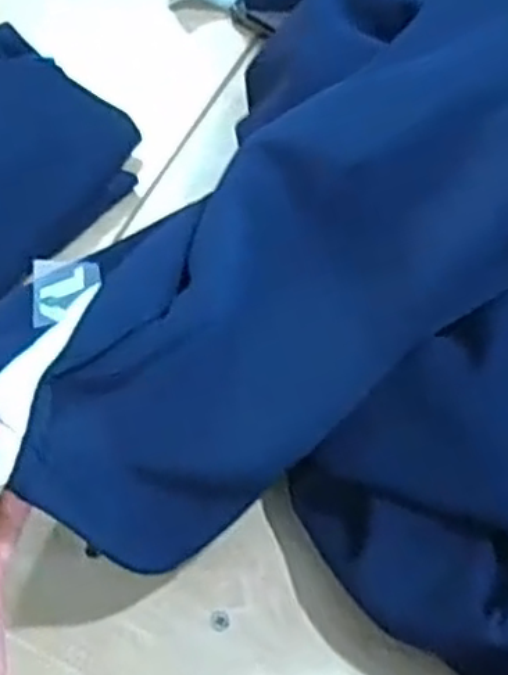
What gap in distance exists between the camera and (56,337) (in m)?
0.328

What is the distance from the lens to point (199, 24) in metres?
0.603

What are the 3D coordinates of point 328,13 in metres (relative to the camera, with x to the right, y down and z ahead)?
(0.039, -0.169, 0.447)

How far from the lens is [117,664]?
15.82 inches

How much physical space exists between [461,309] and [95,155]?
0.812 feet

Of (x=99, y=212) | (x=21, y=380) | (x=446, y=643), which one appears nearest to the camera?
(x=21, y=380)

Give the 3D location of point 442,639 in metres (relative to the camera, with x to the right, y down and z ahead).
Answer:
(0.075, 0.121, 0.385)

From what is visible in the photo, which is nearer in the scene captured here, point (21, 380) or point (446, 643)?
point (21, 380)

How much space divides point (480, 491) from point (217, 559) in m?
0.125

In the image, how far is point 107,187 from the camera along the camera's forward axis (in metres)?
0.512

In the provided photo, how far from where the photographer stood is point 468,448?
1.276 ft

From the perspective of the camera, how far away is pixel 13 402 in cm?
31.6

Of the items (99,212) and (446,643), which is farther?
(99,212)

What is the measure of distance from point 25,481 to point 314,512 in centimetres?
15.0

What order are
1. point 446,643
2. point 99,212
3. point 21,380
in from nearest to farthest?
point 21,380 → point 446,643 → point 99,212

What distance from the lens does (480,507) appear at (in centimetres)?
39.0

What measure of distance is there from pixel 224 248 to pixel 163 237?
26mm

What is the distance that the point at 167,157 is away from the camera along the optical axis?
0.551 metres

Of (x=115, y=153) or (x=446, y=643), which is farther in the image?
(x=115, y=153)

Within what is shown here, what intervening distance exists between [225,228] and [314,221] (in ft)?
0.121

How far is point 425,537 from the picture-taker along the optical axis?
396mm

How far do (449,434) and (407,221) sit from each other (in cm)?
9.3

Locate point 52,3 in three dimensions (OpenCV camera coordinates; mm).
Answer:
(-144, -239, 602)
